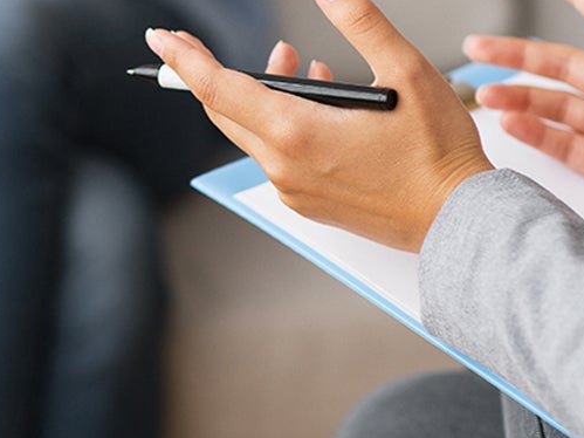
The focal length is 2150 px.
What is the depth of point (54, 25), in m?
1.573
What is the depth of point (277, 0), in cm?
181.2
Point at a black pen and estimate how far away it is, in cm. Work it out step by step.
Location: (289, 88)
Opposite edges: (129, 70), (396, 98)
Size in pixels = sqrt((396 - 129)**2 + (98 - 70)**2) = 268 px
Actual size ~ 13.2 cm
Depth = focal length * actual size / size in pixels = 2150 * 13.2 / 268 = 105.9 cm
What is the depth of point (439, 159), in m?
1.051
